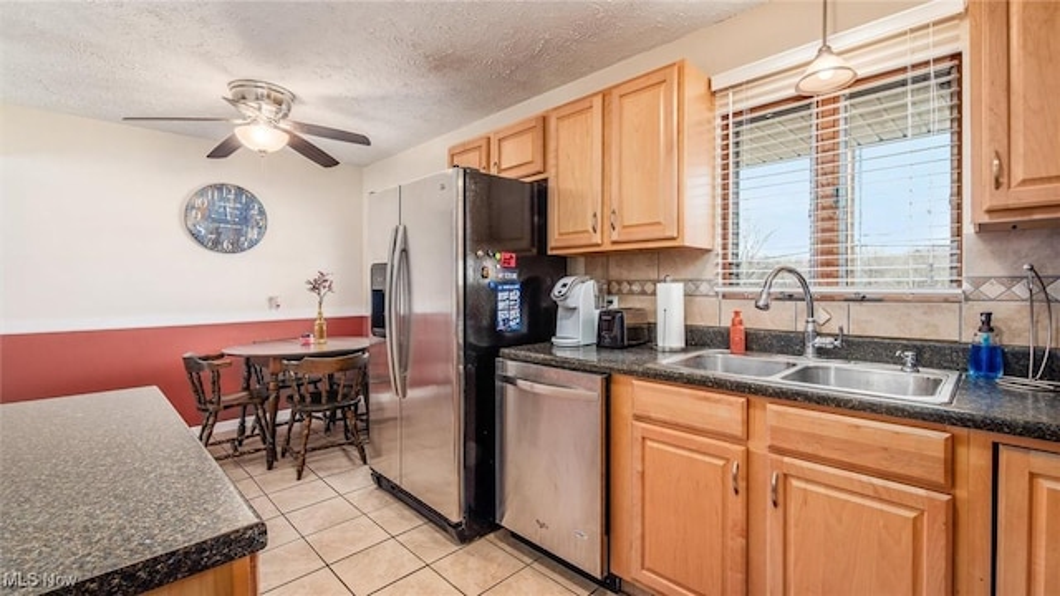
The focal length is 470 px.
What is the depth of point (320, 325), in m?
3.691
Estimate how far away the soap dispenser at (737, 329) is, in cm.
205.1
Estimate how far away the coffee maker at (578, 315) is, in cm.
227.3
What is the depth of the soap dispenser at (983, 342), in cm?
149.9
